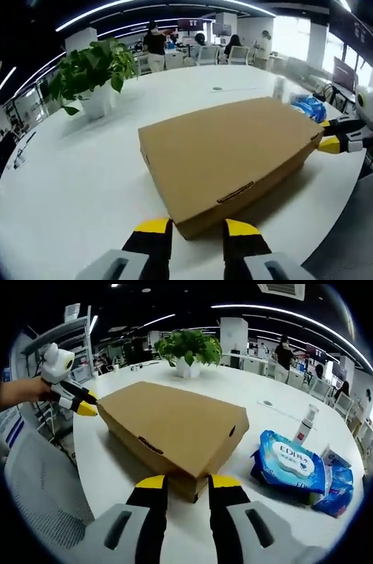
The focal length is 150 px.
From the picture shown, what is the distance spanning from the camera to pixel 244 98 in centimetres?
50.2

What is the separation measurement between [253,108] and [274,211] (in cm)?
18.1

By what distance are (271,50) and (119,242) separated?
535.2cm

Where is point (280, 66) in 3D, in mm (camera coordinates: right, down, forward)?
(2737, -2321, 3304)

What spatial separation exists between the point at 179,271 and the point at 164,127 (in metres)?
0.196

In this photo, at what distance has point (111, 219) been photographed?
0.623ft

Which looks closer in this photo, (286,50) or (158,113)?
(158,113)

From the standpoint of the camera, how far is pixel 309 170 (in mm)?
223

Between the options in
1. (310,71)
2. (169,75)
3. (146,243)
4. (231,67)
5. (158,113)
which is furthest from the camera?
(310,71)

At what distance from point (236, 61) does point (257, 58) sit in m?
0.918

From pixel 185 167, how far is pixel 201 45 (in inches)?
107.62

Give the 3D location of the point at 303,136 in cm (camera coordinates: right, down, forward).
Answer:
(18.1, -1.1, 17.1)

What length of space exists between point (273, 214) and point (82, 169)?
0.406 m

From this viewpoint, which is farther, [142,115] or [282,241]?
[142,115]

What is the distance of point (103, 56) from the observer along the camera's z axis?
0.346 meters

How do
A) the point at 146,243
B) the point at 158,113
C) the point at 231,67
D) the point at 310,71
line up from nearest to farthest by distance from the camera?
the point at 146,243
the point at 158,113
the point at 231,67
the point at 310,71

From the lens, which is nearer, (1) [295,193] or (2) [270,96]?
(1) [295,193]

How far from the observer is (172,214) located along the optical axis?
0.111m

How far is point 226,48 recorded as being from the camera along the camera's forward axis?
8.084 feet

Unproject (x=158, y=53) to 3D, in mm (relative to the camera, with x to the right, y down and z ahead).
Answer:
(-550, -1619, 2325)

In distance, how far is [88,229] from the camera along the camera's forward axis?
0.171m

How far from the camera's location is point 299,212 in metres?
0.161

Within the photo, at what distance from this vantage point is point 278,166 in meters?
0.139
